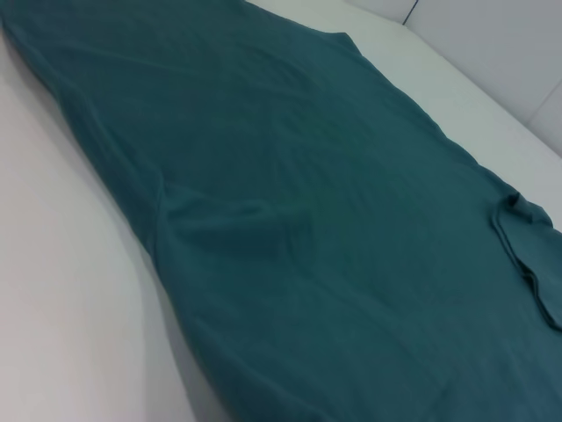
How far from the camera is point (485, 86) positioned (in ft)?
3.481

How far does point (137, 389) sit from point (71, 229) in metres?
0.095

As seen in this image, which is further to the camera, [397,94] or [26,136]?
[397,94]

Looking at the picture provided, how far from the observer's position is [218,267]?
0.972 feet

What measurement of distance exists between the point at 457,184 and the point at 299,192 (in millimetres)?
242

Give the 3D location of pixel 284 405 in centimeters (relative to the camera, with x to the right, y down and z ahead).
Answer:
(0.4, 8.6, 24.3)

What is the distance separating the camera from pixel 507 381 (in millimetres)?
345

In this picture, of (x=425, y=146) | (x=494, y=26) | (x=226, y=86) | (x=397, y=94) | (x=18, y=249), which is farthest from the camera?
(x=494, y=26)

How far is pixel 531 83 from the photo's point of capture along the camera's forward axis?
98.8 centimetres

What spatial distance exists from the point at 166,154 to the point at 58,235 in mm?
114

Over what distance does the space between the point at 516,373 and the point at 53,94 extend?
14.15 inches

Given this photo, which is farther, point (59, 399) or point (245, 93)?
point (245, 93)

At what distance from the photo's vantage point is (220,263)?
30.0 cm

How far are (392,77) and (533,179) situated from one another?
24.9 centimetres

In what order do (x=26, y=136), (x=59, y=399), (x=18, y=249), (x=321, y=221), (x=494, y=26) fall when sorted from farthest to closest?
1. (x=494, y=26)
2. (x=321, y=221)
3. (x=26, y=136)
4. (x=18, y=249)
5. (x=59, y=399)

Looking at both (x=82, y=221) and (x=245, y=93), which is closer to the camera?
(x=82, y=221)

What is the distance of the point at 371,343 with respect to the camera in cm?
30.9

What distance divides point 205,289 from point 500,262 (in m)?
0.305

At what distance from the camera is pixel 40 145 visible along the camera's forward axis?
31.5cm

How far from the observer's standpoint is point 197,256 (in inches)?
11.58

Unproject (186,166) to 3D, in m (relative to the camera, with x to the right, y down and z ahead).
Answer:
(-0.060, -0.033, 0.364)

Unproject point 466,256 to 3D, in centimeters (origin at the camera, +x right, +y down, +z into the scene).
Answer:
(16.1, 3.5, 45.2)

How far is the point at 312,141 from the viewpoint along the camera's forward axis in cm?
48.9
